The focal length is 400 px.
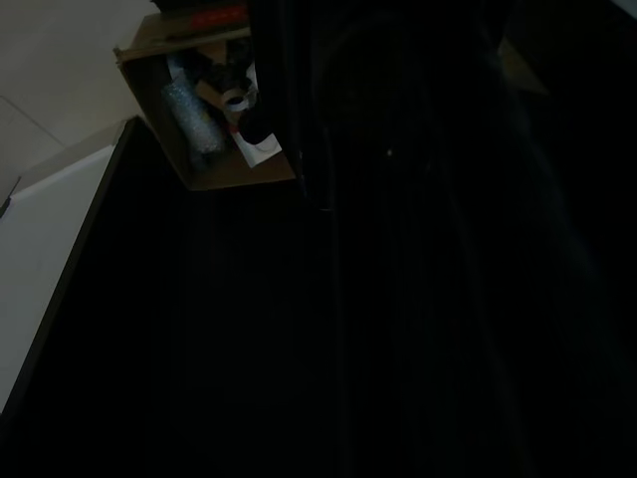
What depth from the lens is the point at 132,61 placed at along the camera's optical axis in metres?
0.537

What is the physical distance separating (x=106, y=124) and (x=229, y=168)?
0.897 feet

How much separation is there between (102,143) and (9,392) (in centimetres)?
46.1

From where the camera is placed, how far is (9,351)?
1.626 ft

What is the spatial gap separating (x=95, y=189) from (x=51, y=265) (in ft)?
0.487

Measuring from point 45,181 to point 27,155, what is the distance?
9.6 cm

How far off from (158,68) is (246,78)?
0.143 meters

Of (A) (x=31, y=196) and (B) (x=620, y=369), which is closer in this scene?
(B) (x=620, y=369)

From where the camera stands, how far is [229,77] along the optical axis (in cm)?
58.0

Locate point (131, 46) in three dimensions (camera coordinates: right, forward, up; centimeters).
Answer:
(-25.0, 52.0, 26.6)

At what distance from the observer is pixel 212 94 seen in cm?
60.7

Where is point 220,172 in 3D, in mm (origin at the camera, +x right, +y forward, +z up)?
(-175, 695, 129)

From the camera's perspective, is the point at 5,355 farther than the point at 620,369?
Yes

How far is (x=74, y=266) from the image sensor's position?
0.536 m

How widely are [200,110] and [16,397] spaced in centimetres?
45.9

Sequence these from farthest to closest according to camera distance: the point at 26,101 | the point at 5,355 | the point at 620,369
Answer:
the point at 26,101
the point at 5,355
the point at 620,369

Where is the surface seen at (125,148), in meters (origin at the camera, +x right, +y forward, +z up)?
(-0.339, 0.685, 0.170)

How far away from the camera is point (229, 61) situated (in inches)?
22.48

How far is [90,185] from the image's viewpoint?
67.3cm

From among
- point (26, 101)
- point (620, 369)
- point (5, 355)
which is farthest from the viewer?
point (26, 101)

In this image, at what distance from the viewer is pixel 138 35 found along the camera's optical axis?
54.2 centimetres

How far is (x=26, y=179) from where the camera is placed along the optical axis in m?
0.801
